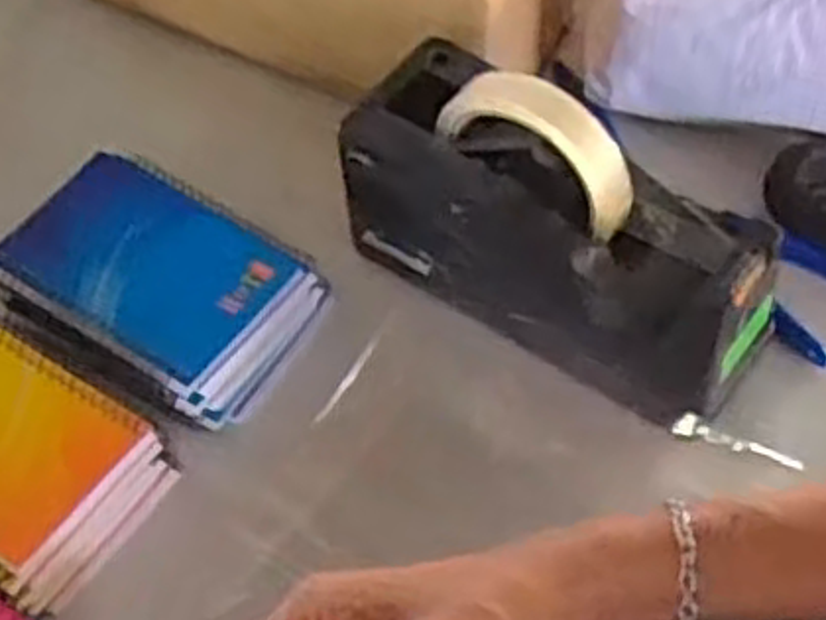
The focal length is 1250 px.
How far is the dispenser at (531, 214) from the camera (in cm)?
57.8
